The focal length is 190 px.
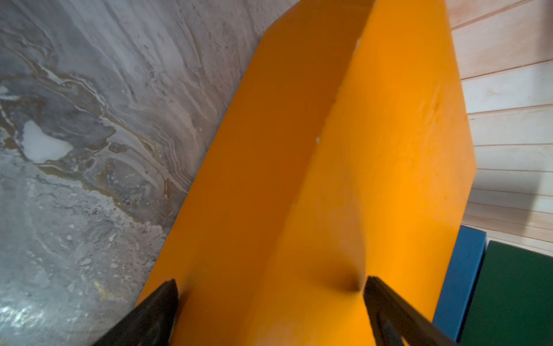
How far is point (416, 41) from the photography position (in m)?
0.10

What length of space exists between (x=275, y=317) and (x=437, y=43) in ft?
0.53

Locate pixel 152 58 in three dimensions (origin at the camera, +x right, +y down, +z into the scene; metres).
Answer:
(-0.083, -0.078, 0.135)

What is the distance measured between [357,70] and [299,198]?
54 millimetres

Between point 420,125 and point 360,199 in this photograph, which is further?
point 420,125

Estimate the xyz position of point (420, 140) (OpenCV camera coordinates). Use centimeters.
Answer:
(9.1, -2.1, 11.8)

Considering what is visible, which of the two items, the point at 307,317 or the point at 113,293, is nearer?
the point at 307,317

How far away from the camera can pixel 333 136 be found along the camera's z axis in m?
0.07

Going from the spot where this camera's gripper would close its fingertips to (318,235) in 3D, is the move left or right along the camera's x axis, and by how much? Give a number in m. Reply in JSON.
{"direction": "right", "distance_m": 0.018}

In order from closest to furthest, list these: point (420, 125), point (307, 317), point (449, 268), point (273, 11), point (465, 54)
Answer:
point (307, 317) → point (420, 125) → point (273, 11) → point (465, 54) → point (449, 268)

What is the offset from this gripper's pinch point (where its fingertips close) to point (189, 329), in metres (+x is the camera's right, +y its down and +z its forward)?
(-0.033, 0.007, -0.017)

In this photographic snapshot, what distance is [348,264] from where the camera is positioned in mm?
88

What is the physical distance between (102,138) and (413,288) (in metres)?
0.24

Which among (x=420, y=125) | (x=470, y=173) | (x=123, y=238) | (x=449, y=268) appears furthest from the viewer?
(x=449, y=268)

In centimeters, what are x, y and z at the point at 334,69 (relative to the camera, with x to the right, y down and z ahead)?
(2.5, -4.1, 7.9)

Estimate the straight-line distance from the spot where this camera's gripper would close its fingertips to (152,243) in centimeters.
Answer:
10.6

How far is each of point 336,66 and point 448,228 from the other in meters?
0.19

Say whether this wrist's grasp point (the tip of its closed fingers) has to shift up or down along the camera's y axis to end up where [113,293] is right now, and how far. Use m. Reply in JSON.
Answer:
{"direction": "down", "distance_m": 0.028}

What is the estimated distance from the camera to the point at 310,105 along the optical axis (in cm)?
8.0

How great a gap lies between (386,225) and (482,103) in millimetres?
318

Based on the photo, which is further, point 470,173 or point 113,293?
point 470,173

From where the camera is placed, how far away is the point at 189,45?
5.79 inches

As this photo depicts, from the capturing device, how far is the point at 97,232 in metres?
0.13

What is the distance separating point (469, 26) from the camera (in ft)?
0.70

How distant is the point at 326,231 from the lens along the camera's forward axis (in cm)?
7.7

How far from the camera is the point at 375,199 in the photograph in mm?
95
